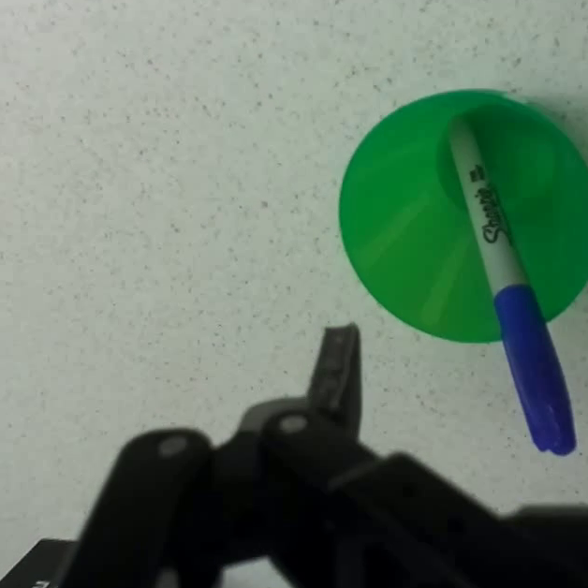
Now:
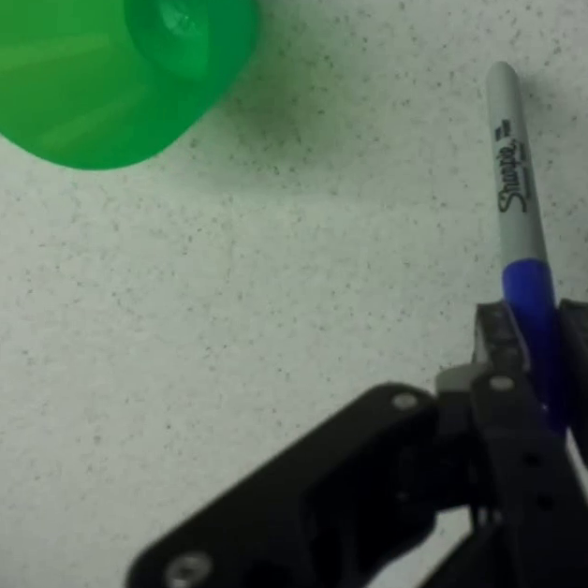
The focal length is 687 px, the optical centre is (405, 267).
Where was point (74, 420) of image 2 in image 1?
hidden
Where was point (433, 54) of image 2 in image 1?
out of view
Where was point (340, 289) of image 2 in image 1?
out of view
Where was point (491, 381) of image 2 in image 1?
on the gripper
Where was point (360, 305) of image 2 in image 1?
out of view
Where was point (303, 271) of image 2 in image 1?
out of view
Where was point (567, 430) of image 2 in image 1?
on the gripper
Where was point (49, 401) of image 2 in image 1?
hidden
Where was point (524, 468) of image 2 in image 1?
on the gripper
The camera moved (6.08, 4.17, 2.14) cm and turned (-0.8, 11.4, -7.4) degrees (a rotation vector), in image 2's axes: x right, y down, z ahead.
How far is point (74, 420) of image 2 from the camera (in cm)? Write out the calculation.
Same point in image 1: hidden, so can't triangulate
Depth: about 33.1 cm
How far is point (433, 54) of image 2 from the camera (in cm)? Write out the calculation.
Same point in image 1: out of view, so can't triangulate
Depth: about 24.6 cm
